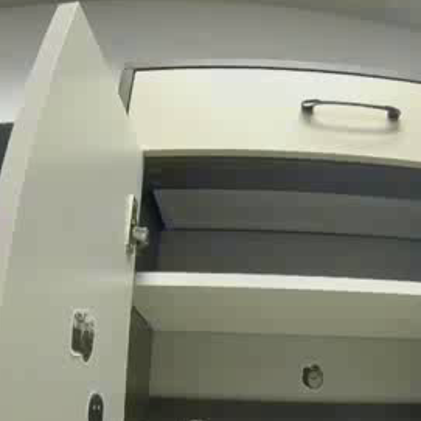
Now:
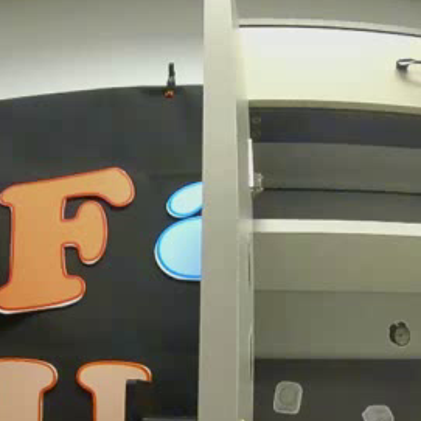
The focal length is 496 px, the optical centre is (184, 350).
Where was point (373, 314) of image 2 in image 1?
[286, 357]
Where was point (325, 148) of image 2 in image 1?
[231, 194]
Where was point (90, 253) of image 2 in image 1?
hidden
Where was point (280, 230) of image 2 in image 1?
[162, 283]
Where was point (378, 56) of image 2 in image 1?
[286, 98]
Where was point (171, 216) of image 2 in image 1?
hidden
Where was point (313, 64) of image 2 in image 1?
[218, 108]
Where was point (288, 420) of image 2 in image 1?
out of view
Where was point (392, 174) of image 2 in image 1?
[308, 216]
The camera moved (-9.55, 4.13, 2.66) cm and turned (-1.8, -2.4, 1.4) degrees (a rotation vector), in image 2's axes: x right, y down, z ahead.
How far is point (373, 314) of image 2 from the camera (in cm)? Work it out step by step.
Same point in image 1: (286, 357)
Lens distortion: too large to triangulate
Estimated depth: about 65.2 cm
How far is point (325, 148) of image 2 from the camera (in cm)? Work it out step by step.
Same point in image 1: (231, 194)
Lens distortion: too large to triangulate
Estimated depth: about 55.3 cm
